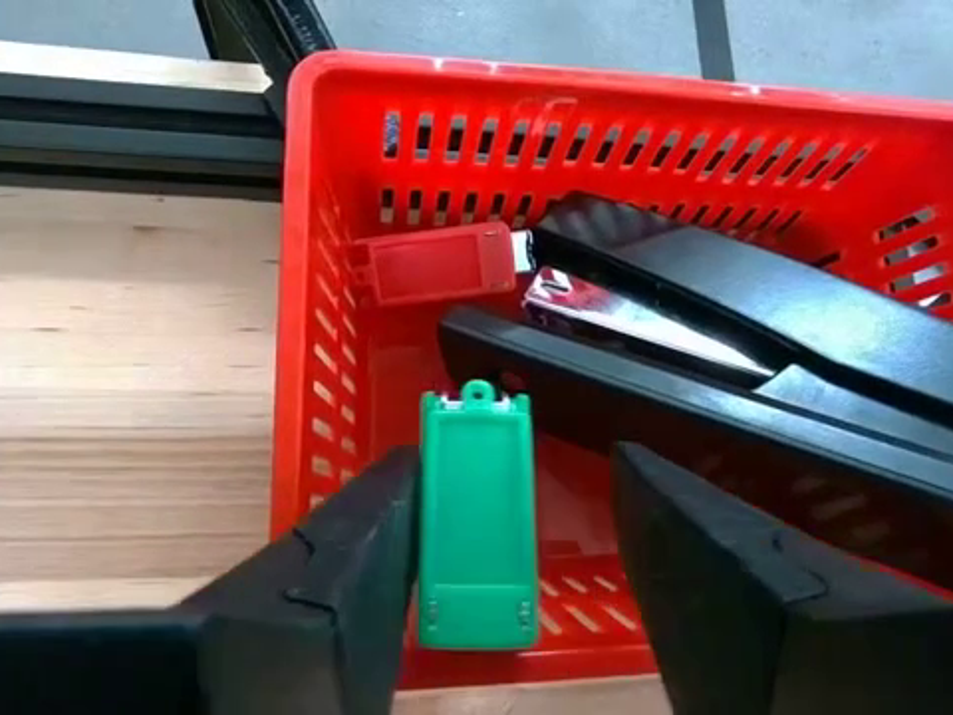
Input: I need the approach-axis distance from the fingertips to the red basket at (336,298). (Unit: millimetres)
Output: 33 millimetres.
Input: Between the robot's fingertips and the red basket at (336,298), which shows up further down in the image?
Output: The robot's fingertips.
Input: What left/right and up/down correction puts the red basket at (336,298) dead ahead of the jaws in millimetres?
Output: 37 millimetres to the left, 21 millimetres up.
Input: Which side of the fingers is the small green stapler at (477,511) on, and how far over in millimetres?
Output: 9 millimetres to the left.
